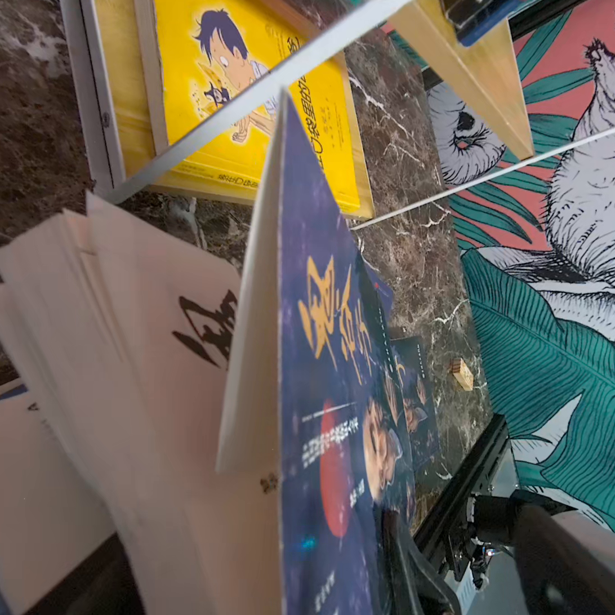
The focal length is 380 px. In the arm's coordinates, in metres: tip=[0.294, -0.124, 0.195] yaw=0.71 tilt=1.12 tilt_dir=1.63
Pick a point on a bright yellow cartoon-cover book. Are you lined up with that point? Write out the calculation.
Bright yellow cartoon-cover book: pixel (224, 39)
Spot straight below the gripper: (328, 529)
Error right in the picture ≈ 0.025 m, after correcting for the viewing angle (in raw pixels, the point is left of the landing spot)
Error up in the picture ≈ 0.282 m
Picture right, in the arm's axes = (cos(yaw), sin(yaw)) = (cos(0.71), sin(0.71)) = (0.758, 0.652)
Picture up, in the arm's axes = (-sin(yaw), cos(yaw)) = (-0.652, 0.758)
Move = error right · picture right + error up · picture up = 0.025 · (0.758, 0.652) + 0.282 · (-0.652, 0.758) = (-0.165, 0.230) m
Target = tip + move = (0.294, -0.124) + (-0.165, 0.230) = (0.129, 0.106) m
Length of the move = √((-0.165)² + 0.230²) = 0.283 m
Lined up (within 0.02 m)? 0.283 ≥ 0.02, so no
